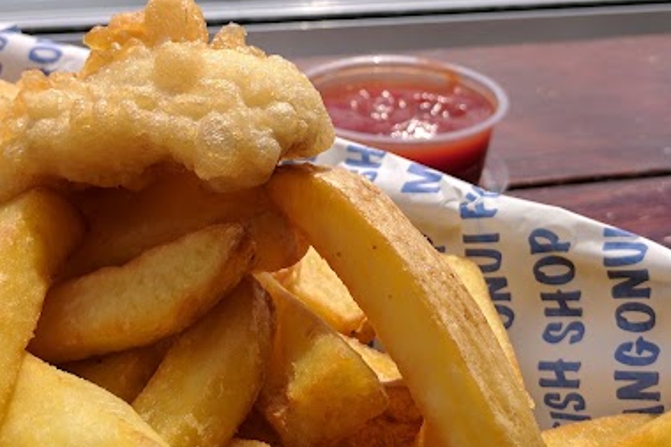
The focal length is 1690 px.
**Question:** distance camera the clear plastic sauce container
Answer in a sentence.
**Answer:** It's roughly 21.5in from the lens.

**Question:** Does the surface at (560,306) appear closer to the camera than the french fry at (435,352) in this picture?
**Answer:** No.

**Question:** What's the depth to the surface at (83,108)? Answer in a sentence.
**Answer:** The surface at (83,108) sits about 13.8in away.

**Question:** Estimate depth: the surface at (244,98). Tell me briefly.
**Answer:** 13.6in or so.

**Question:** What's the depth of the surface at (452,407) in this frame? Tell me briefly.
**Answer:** Around 12.7in.

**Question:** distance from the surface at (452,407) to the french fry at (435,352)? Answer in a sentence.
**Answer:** I get 0.4in.

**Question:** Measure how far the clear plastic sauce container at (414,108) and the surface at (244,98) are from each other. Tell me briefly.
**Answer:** Around 8.0in, point to point.

